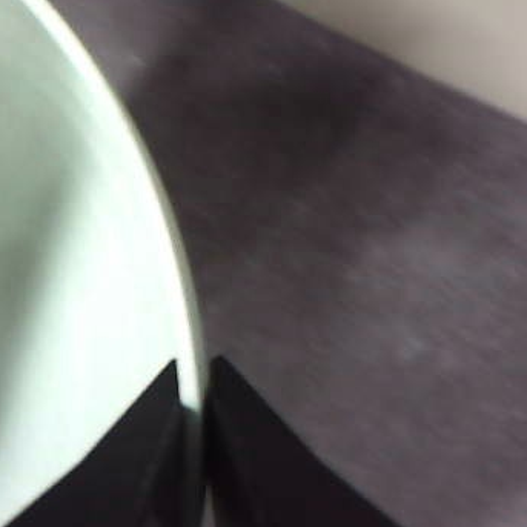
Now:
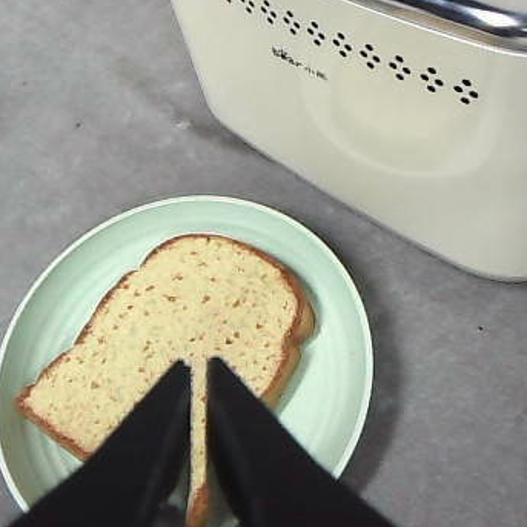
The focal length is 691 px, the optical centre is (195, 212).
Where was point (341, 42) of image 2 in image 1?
out of view
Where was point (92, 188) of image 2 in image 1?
hidden
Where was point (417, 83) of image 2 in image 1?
out of view
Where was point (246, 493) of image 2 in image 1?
on the gripper
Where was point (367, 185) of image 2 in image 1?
out of view
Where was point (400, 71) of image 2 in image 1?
out of view
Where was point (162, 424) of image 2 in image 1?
on the gripper
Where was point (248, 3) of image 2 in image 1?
out of view
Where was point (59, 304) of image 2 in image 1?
out of view
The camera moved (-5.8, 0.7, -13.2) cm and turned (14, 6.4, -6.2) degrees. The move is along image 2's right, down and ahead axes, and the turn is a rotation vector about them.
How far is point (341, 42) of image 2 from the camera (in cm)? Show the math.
In image 1: out of view, so can't triangulate
Depth ~ 27.7 cm
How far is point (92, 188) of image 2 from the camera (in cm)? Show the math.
In image 1: hidden, so can't triangulate
Depth ~ 46.6 cm
